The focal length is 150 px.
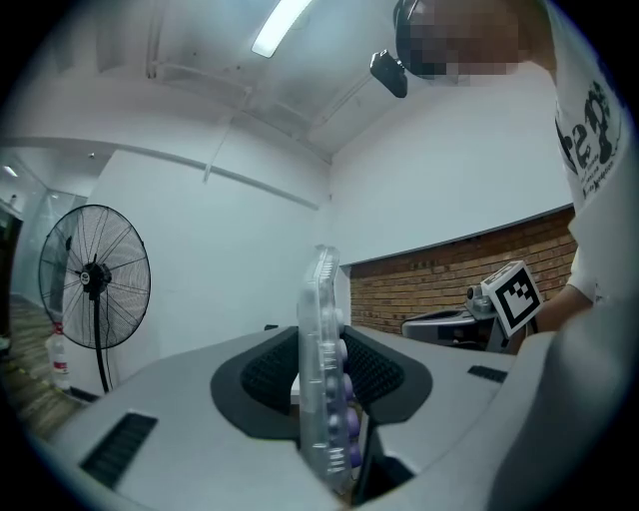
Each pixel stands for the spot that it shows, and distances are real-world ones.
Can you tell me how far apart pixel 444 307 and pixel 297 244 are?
158.8cm

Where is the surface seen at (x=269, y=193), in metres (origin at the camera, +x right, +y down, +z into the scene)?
(-0.604, -0.719, 1.628)

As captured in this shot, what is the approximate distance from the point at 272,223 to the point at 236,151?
0.967m

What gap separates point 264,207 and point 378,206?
1251mm

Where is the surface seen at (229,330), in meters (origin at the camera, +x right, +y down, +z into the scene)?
(-0.791, 0.655, 1.101)

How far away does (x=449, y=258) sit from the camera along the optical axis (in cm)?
105.1

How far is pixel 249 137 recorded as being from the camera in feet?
4.988

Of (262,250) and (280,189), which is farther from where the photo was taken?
(280,189)

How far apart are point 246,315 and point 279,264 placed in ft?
1.936

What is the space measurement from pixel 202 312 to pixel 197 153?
5.126ft

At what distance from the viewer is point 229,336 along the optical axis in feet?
3.565

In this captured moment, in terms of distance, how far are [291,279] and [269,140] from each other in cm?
187.2

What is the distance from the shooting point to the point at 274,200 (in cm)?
165.4

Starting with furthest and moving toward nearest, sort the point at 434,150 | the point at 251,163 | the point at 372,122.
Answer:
the point at 372,122
the point at 251,163
the point at 434,150

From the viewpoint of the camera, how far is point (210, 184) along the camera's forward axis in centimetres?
122.9

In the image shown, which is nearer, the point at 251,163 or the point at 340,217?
the point at 251,163

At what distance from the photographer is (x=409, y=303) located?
125.6 cm

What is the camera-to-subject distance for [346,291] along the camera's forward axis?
5.977ft

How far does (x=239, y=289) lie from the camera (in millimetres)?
1238

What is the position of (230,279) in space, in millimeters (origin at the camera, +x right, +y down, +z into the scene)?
(-805, 222, 1209)

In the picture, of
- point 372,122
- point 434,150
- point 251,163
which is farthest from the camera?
point 372,122

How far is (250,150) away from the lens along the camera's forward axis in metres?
1.505
